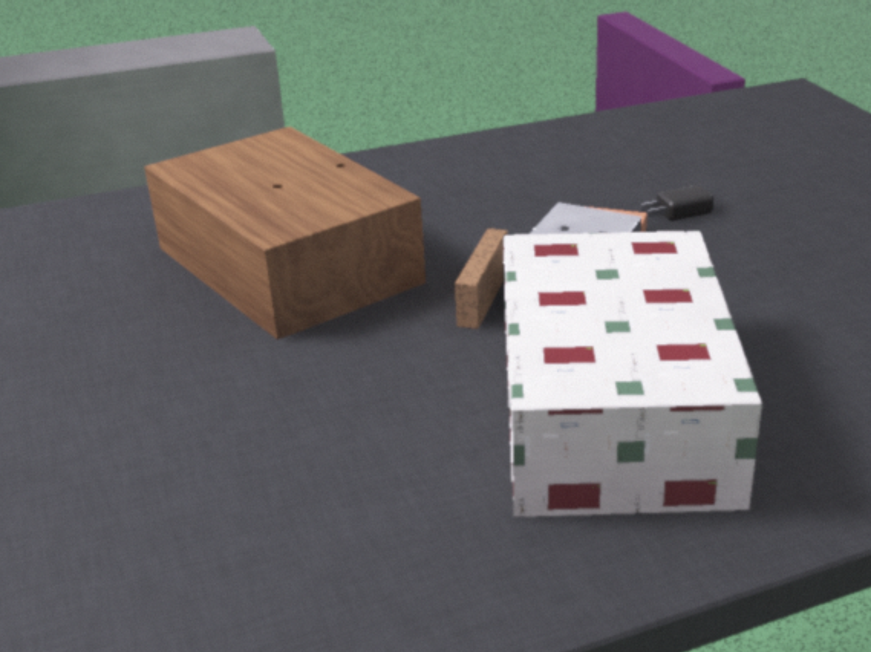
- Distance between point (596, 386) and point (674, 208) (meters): 0.370 metres
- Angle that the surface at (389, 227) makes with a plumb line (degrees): 0°
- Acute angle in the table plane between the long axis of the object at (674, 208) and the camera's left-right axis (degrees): 19°
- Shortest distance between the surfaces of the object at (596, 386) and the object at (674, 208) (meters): 0.165 metres
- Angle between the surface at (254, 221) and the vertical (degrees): 90°
